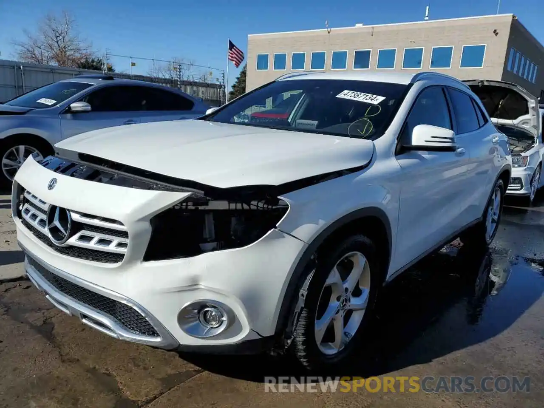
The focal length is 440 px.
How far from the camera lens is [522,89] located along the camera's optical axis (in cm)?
750

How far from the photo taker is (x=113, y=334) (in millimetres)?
2023

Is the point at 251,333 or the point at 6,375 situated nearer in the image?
the point at 251,333

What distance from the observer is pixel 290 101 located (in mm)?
3529

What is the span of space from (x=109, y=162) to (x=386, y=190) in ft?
5.09

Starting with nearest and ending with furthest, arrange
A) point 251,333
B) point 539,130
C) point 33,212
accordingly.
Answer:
point 251,333, point 33,212, point 539,130

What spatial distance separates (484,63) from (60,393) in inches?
1302

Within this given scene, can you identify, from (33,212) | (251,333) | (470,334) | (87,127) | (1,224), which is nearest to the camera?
(251,333)

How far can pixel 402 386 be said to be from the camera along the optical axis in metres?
2.53

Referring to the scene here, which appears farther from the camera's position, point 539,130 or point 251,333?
point 539,130

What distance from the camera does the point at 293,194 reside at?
2.04 m

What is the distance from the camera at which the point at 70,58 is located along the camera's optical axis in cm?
4709

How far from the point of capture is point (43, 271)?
2.31m

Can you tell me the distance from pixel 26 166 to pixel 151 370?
55.6 inches

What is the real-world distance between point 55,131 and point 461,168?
5293 millimetres

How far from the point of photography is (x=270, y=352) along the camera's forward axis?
2164 millimetres

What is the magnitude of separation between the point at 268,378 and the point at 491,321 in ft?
6.48

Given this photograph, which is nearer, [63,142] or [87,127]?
[63,142]

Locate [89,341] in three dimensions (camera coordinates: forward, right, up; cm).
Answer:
(274, -114, -86)

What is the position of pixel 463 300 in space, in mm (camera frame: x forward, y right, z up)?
(3781, 1655, -836)

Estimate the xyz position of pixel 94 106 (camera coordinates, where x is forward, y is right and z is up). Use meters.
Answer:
(6.59, -2.67, 1.48)

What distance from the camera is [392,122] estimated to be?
9.44ft

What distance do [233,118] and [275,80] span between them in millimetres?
801
